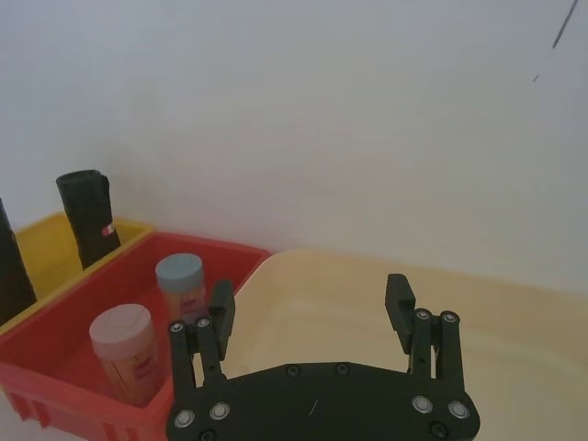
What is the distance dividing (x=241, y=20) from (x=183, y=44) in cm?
7.6

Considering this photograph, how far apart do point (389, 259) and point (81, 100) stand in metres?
0.447

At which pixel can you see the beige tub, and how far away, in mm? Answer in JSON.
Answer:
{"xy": [514, 311], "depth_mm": 379}

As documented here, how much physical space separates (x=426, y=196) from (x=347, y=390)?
0.982 feet

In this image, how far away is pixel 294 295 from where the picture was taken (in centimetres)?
44.6

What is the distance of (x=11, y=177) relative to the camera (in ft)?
1.921

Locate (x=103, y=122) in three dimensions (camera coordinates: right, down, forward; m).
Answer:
(-0.256, -0.130, 0.478)

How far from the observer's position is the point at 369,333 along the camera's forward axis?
1.351ft

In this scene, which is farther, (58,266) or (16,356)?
(58,266)

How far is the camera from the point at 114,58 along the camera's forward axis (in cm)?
43.3

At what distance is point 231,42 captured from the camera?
1.241 ft

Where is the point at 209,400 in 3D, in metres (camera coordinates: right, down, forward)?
(-0.026, 0.055, 0.109)

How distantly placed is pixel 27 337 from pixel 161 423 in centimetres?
17.7

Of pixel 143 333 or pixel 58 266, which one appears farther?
pixel 58 266

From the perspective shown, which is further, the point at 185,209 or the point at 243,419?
the point at 185,209

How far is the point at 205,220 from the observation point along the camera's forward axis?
48.9 centimetres

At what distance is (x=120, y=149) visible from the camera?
48.7 centimetres

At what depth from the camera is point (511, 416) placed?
308 mm
